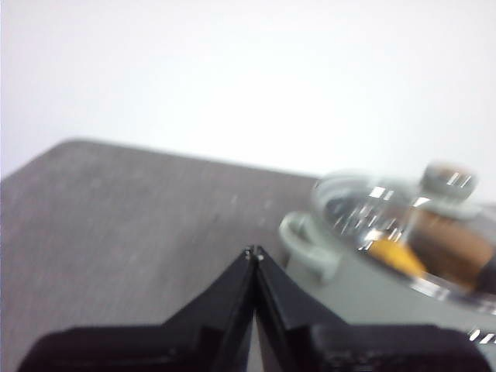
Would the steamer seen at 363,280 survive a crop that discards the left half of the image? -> yes
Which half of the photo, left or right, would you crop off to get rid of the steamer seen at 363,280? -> right
